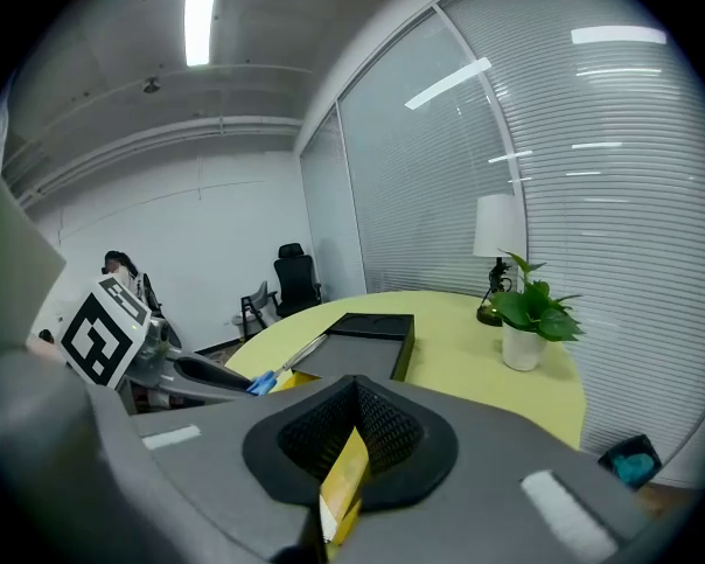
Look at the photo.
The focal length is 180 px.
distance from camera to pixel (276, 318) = 2.368 meters
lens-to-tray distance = 0.336 meters
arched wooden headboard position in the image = Not in this picture
